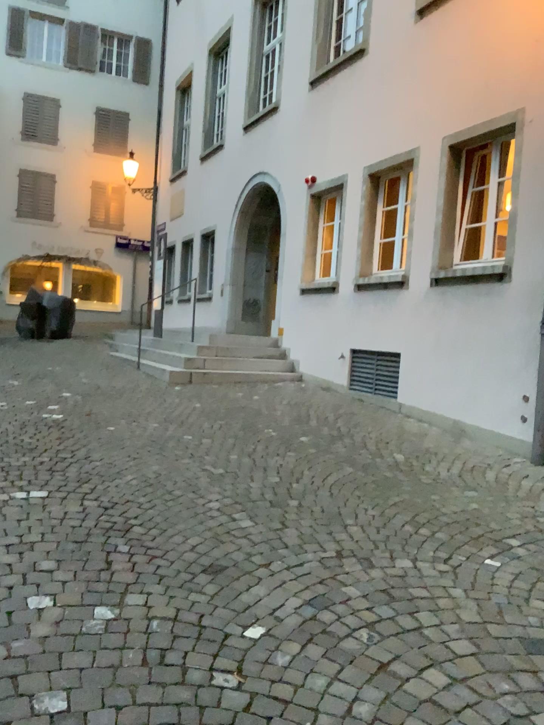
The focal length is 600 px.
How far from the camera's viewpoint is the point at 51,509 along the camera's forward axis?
337 centimetres

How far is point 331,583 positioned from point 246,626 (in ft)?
1.82

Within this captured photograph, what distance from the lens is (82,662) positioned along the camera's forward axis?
2.07m

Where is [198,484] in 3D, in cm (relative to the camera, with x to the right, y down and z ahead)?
(-48, 87, 403)

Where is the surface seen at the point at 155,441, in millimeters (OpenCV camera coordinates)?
(-934, 708, 4895)

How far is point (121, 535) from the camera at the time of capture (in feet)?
10.3

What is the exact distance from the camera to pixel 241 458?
15.2ft

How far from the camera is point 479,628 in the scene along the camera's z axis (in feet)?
8.19

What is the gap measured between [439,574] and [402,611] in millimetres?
445

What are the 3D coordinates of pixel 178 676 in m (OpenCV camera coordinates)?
(-0.31, 1.10, 2.05)

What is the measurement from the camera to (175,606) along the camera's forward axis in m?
2.50

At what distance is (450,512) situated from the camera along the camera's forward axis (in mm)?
3814

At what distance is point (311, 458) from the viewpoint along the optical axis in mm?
4754

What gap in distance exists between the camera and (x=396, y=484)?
430cm

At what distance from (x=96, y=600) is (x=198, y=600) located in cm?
42

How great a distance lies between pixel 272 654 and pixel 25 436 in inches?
126

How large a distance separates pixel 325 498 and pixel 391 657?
5.49 feet
